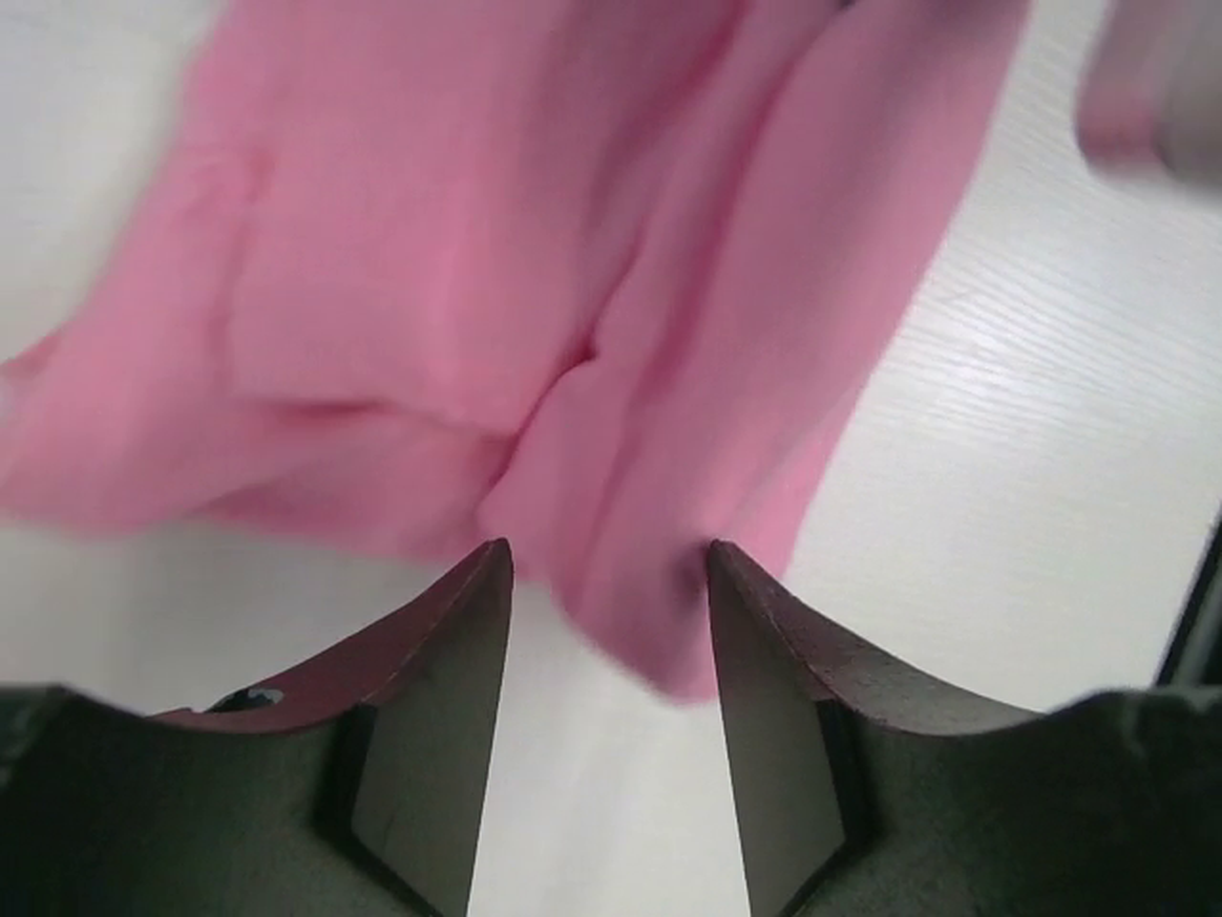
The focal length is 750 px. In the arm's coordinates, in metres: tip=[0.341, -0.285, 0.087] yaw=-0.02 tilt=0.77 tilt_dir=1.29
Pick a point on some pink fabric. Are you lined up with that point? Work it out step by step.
Pink fabric: pixel (554, 276)
Going straight down, the gripper lands at: (577, 535)
Error right in the picture: about -0.002 m
Error up in the picture: about 0.062 m
Picture right, in the arm's axes = (cos(yaw), sin(yaw)) = (cos(-0.02), sin(-0.02)) = (1.000, -0.020)
Picture up, in the arm's axes = (-sin(yaw), cos(yaw)) = (0.020, 1.000)
Move = error right * picture right + error up * picture up = -0.002 * (1.000, -0.020) + 0.062 * (0.020, 1.000) = (-0.001, 0.062) m
Target = tip + move = (0.341, -0.285) + (-0.001, 0.062) = (0.340, -0.223) m
Length of the move = sqrt((-0.001)^2 + 0.062^2) = 0.062 m
Lined up (within 0.02 m)? 0.062 >= 0.02, so no
